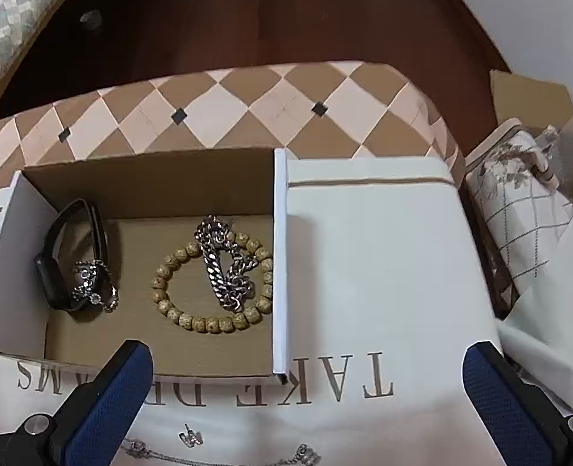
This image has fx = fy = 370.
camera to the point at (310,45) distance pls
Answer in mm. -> 1036mm.
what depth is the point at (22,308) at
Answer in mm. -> 198mm.
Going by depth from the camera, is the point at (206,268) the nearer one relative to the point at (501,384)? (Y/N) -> N.
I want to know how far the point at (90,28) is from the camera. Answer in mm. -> 1137mm.
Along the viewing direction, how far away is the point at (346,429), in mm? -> 200mm.
